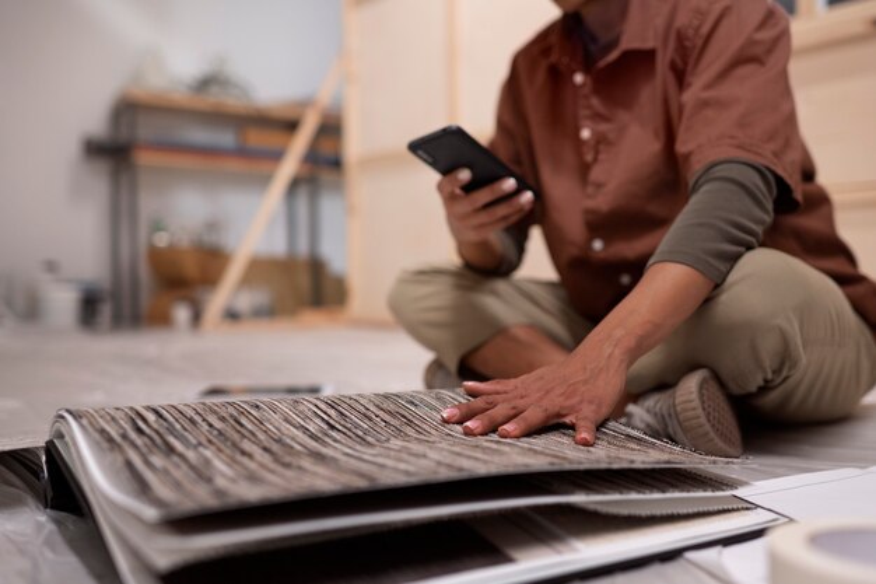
The smartphone at (465,156) is less than 1 m from camera, true? Answer yes or no.
no
Which one is more distant from the lens: point (668,21) or point (507,143)? Reply in plain English.
The farther one is point (507,143).
distance camera point (466,313)
Reply in plain English.
It's roughly 1.48 m from the lens.
What is the depth value of point (483,322)? Reply in plain English.
Close to 1.48 m.
How far from point (466,313) is the smartphone at (465,156)? Reply in plain English.
They're about 0.24 m apart.
